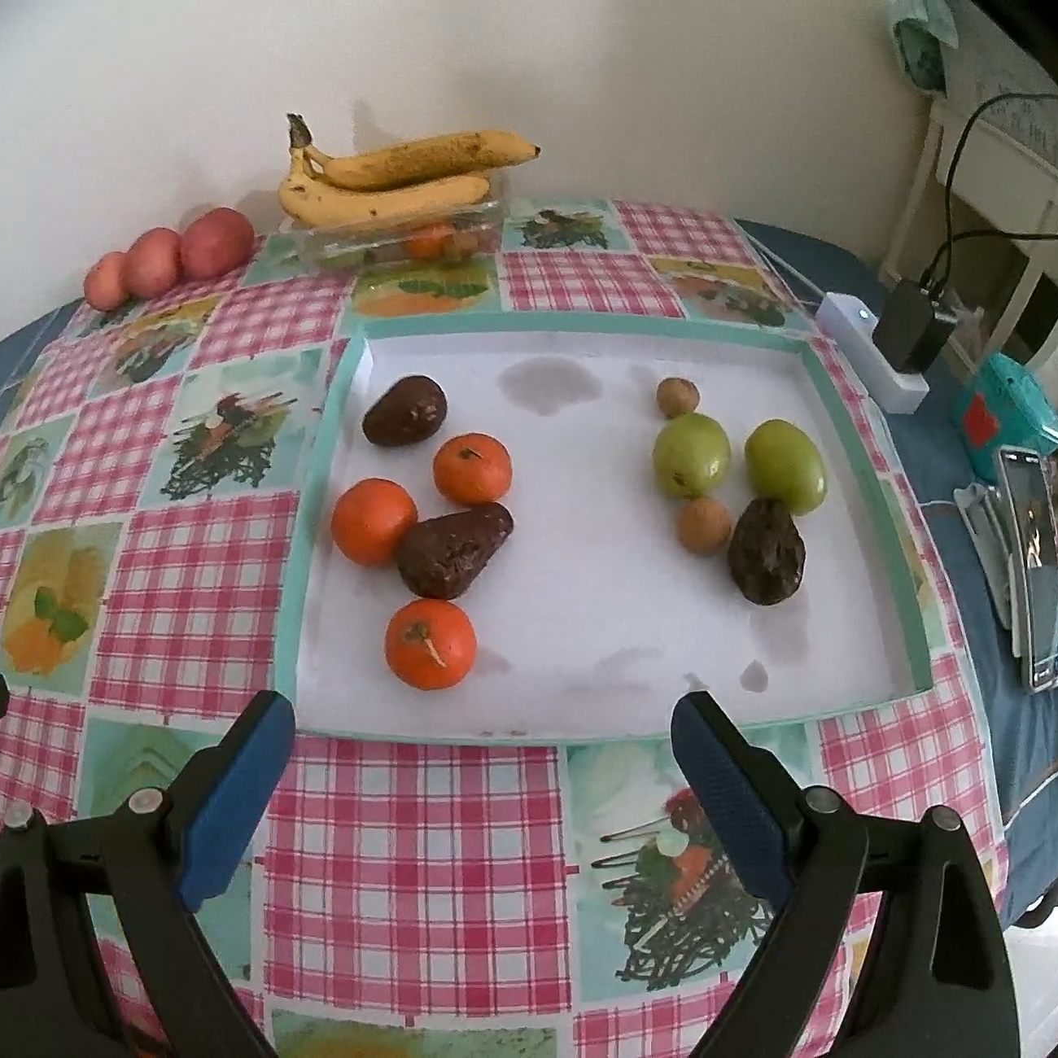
[request] Tell me how long the dark brown fruit near 443,553 is, end to end. In centimeters, please. Format: JSON
[reply] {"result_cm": 4.8}
[request] How wide must the gripper open to fit around the dark brown fruit near 443,553 (centimeters)? Format: JSON
[reply] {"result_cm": 3.2}
[request] I need the actual distance from the small brown round fruit near 706,523 to the dark brown fruit near 443,553, not the on-screen one. In centimeters, please. Format: JSON
[reply] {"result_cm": 11.8}
